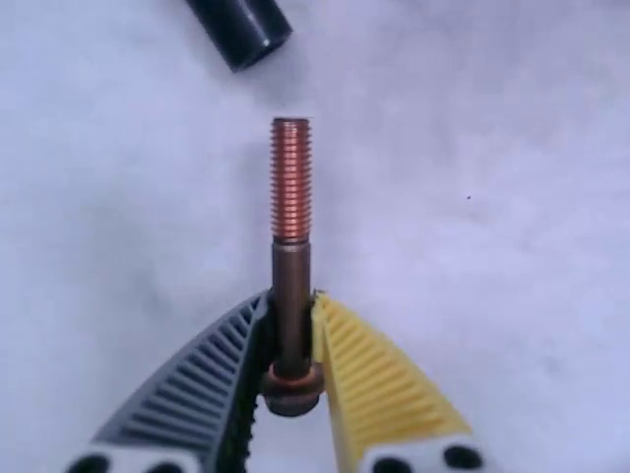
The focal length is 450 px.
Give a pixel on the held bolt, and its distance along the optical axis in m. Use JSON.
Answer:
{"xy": [290, 197], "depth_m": 0.108}

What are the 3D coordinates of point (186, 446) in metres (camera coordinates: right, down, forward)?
(-0.021, 0.038, 0.079)

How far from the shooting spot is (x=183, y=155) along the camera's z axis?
0.127 m

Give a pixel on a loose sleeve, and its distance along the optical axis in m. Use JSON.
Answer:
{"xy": [239, 30], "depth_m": 0.101}

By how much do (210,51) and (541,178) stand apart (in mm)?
94

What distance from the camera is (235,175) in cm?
12.8

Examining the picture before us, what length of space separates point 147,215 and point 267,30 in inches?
2.61

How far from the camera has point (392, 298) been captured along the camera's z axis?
0.454 feet

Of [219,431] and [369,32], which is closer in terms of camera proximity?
[219,431]

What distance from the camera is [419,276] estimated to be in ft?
0.442

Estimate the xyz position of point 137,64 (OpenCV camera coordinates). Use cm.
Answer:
(-4.5, -4.4, 11.9)

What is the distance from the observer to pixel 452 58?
4.37 inches

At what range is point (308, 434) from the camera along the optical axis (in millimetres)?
164

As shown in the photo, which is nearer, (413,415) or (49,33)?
(413,415)

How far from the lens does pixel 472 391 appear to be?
0.149 metres

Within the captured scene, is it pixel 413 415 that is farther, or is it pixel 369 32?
pixel 369 32

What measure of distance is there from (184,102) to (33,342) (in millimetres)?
104

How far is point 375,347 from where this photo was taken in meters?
0.106

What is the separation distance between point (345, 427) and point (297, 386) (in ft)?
0.112
